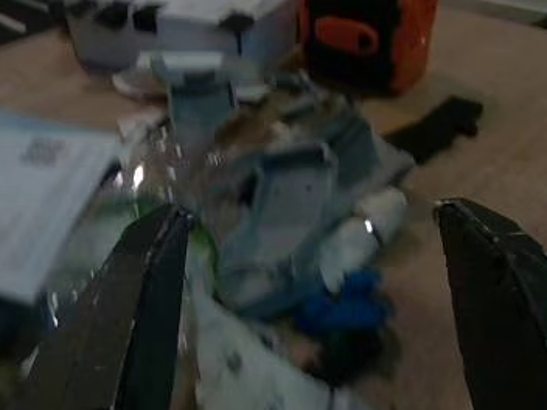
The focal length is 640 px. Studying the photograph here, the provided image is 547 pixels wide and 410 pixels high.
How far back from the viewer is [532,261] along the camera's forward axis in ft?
0.287

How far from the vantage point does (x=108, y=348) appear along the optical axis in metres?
0.075

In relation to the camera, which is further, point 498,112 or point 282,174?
point 498,112

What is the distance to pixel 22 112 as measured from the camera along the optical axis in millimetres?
467

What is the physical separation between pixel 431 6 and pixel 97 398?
431mm

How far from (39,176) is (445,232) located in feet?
0.768

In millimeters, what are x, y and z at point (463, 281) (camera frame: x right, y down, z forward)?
(30, 12, 103)

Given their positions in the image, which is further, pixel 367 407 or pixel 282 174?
pixel 282 174

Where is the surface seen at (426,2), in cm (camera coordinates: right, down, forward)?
(10.9, -14.3, 43.7)

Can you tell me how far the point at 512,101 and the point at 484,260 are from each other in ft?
1.253

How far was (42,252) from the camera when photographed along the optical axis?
0.266m

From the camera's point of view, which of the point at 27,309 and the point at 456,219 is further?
the point at 27,309

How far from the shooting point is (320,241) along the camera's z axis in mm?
306

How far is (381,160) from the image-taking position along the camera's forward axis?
13.89 inches

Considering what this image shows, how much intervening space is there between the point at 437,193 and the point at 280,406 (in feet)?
0.604

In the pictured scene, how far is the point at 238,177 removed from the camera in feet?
1.125

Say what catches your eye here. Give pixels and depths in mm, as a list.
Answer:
- blue scrap [341, 306]: 281 mm

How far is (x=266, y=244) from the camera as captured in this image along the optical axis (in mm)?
303
